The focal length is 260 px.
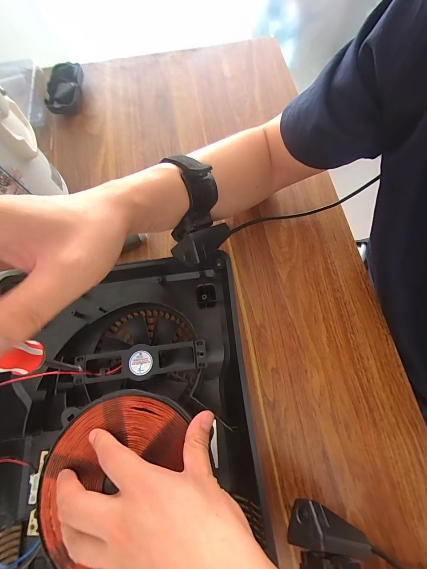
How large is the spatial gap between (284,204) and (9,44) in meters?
0.95

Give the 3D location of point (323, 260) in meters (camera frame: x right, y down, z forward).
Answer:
(0.152, -0.033, 0.353)

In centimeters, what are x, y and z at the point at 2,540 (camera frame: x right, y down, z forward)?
(-20.1, 24.4, 24.4)

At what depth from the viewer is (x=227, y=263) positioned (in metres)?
0.31

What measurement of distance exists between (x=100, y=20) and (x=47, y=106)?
0.978 feet

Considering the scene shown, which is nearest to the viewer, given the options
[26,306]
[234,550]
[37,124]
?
[26,306]

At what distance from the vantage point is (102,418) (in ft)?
0.82

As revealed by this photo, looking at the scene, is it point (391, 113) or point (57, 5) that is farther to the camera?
point (57, 5)

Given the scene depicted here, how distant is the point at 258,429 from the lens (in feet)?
0.95

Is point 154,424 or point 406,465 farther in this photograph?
point 406,465

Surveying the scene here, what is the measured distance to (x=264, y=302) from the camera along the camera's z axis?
33.7 cm

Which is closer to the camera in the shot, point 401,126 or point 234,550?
point 234,550

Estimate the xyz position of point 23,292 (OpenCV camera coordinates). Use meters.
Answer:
(-0.093, 0.004, 0.125)

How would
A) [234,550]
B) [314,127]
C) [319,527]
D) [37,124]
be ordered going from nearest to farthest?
[234,550], [319,527], [314,127], [37,124]

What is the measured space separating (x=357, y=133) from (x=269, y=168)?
95 mm

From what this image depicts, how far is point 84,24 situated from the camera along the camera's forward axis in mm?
586

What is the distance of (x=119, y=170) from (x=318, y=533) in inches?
20.33

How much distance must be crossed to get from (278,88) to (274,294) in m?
0.41

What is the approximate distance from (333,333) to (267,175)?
0.689 feet

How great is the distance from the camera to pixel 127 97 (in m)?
0.47

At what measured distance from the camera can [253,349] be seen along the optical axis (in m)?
0.32

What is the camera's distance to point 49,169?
329 mm

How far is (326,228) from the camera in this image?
0.37 meters
